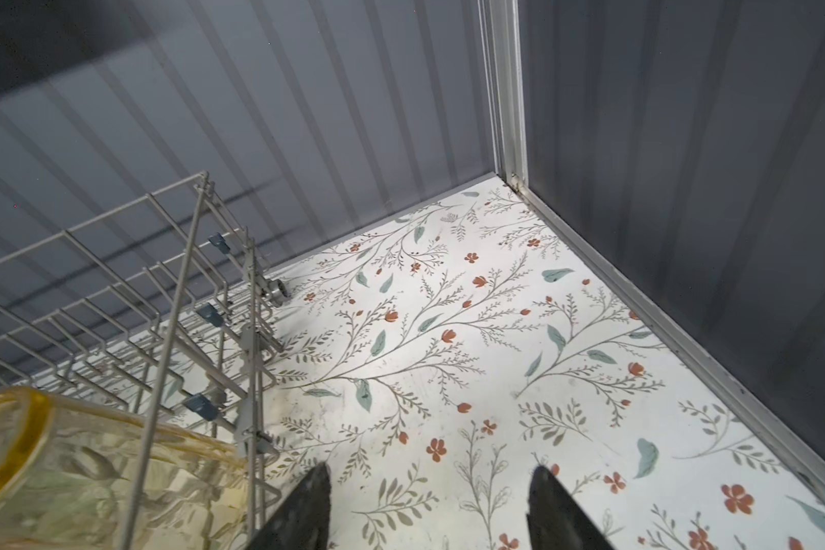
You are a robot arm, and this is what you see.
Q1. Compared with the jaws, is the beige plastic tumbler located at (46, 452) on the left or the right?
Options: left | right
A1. left

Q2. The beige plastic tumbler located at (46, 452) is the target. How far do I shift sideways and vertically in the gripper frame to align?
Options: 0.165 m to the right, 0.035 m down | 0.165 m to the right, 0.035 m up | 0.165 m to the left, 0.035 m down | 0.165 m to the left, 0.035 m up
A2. 0.165 m to the left, 0.035 m down

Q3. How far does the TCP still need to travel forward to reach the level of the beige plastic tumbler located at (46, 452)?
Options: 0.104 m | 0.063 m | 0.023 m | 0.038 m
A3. 0.038 m

